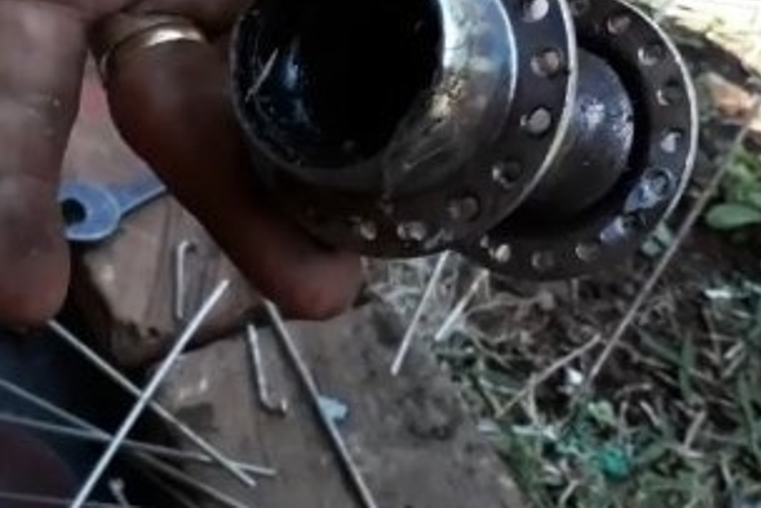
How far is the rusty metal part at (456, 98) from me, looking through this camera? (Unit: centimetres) 58.6 centimetres
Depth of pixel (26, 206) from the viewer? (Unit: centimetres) 66.2 centimetres
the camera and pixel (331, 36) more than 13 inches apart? yes
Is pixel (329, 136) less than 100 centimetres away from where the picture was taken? yes
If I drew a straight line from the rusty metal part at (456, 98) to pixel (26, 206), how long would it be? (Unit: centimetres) 11.8 centimetres
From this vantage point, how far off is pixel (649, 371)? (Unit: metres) 0.840 metres
